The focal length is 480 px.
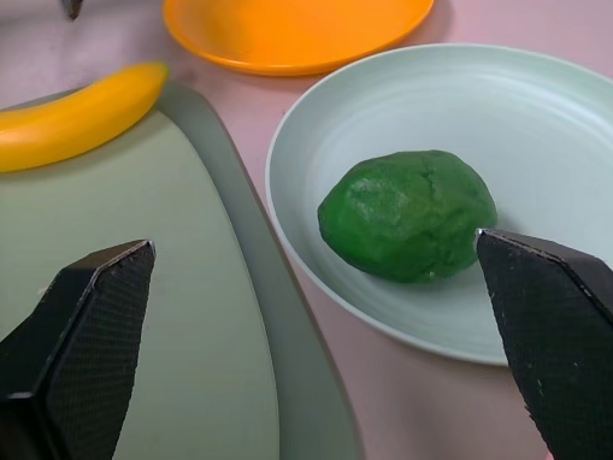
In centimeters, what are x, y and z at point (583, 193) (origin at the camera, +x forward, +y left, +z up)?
(23.4, -13.0, 1.7)

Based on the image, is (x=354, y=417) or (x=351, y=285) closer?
(x=354, y=417)

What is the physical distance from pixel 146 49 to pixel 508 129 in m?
0.25

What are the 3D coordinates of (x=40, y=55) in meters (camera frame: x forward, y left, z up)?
(0.347, 0.203, 0.133)

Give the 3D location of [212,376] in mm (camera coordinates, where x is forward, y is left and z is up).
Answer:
(187, 37, -58)

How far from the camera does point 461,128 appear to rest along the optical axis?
0.869ft

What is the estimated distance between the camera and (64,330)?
6.2cm

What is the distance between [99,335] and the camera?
70 mm

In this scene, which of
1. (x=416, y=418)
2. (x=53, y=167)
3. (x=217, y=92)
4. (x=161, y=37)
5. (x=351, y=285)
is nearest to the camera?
(x=416, y=418)

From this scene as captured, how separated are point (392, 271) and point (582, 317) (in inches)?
4.64

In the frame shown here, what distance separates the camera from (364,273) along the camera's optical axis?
0.687ft

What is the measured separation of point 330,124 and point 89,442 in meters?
0.22

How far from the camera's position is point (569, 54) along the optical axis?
30.8 cm

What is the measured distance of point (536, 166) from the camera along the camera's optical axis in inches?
9.71

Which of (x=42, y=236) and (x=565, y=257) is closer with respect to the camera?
(x=565, y=257)

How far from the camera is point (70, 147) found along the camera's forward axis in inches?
9.83

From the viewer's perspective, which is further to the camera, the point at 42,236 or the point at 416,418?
the point at 42,236

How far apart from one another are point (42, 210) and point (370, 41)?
229 millimetres

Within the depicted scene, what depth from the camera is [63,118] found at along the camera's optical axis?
247mm

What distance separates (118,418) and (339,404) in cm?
11.5

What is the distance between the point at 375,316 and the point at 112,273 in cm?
13.2

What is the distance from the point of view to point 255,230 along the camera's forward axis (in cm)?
23.2

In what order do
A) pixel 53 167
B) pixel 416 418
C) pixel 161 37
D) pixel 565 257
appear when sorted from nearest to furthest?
pixel 565 257
pixel 416 418
pixel 53 167
pixel 161 37
